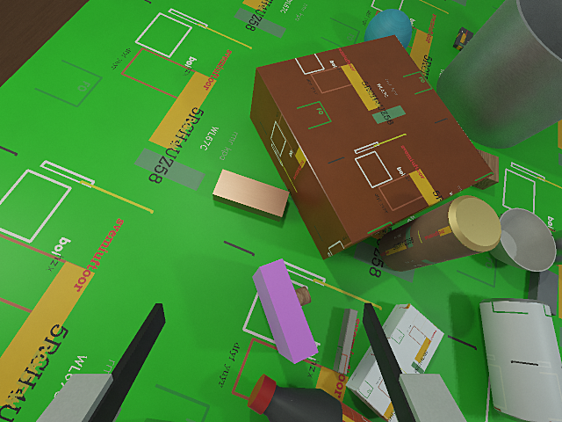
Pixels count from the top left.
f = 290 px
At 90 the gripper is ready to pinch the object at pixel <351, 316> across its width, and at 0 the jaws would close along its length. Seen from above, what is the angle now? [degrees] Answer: 73 deg
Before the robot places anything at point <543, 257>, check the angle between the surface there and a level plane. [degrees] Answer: 68 deg
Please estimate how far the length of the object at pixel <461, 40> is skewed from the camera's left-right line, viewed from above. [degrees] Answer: 62 deg
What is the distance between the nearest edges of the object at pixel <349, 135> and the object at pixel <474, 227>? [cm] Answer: 0.5 cm
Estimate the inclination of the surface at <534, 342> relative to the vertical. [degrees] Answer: 66 deg
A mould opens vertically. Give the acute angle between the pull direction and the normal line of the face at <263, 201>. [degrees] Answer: 0 deg
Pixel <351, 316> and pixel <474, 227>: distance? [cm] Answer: 15.5 cm
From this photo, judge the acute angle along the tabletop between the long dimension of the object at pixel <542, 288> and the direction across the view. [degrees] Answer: 65 deg
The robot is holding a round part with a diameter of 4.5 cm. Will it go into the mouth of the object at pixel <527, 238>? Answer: yes
